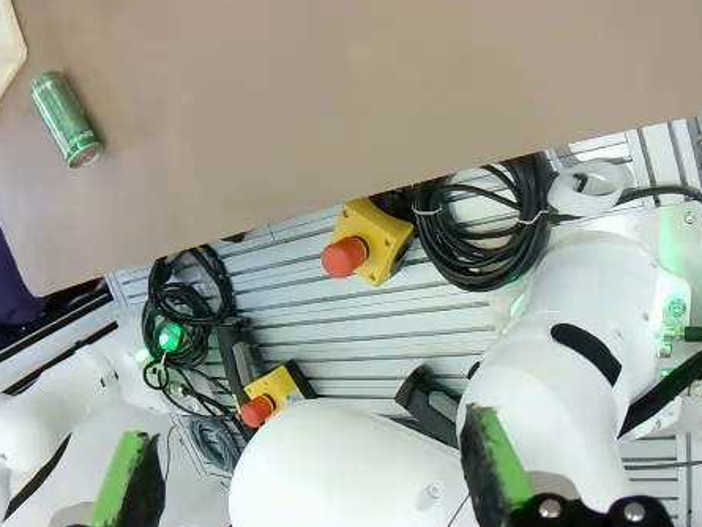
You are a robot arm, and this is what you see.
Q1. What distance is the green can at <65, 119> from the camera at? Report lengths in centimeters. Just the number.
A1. 64.9

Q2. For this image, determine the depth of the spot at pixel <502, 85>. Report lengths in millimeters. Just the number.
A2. 384

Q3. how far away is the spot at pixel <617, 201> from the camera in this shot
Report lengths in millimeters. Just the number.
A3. 467

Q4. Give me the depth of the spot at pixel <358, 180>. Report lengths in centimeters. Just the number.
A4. 48.9

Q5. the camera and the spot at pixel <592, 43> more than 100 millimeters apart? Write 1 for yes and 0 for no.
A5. 1

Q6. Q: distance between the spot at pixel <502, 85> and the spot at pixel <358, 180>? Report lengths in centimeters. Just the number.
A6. 15.5

